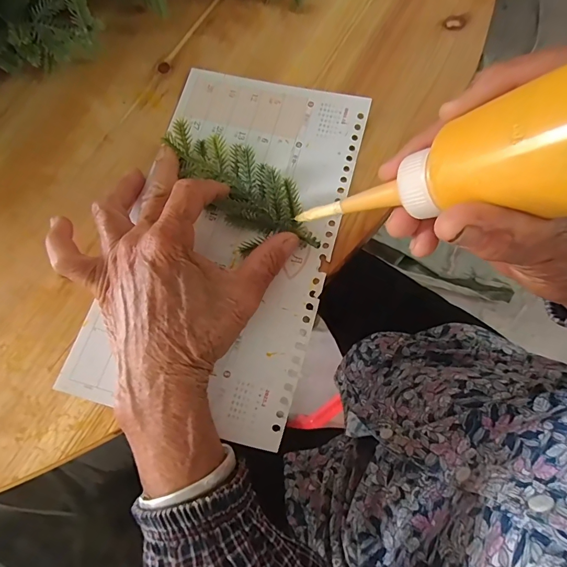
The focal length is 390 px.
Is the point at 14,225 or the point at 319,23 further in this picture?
the point at 319,23

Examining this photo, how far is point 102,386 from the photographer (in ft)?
0.789

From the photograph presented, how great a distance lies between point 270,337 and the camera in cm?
24.6

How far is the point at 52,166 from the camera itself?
0.954 ft

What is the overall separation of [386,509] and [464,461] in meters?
0.082

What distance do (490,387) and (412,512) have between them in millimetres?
123

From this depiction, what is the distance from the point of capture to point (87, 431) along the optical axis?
23.4 centimetres

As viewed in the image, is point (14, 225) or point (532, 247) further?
point (14, 225)

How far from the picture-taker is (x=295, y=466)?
1.446ft

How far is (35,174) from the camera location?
28.7 cm

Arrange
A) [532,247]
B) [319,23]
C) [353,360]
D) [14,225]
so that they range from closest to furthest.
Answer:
1. [532,247]
2. [14,225]
3. [319,23]
4. [353,360]

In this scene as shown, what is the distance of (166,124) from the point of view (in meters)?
0.294

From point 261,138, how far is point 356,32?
12.1 cm

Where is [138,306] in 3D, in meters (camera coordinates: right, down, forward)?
(-0.078, 0.012, 0.212)

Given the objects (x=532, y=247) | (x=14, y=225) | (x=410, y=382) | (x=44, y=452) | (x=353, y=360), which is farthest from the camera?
(x=353, y=360)

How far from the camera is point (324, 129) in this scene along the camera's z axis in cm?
28.4

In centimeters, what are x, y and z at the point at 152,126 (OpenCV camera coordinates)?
(-9.8, -11.7, 29.3)

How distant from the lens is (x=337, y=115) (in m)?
0.284

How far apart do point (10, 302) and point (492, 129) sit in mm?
289

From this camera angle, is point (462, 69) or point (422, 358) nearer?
point (462, 69)

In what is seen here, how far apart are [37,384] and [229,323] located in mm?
132

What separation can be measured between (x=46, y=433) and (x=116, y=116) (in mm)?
228

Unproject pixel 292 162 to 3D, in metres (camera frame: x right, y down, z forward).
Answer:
(0.006, -0.086, 0.280)
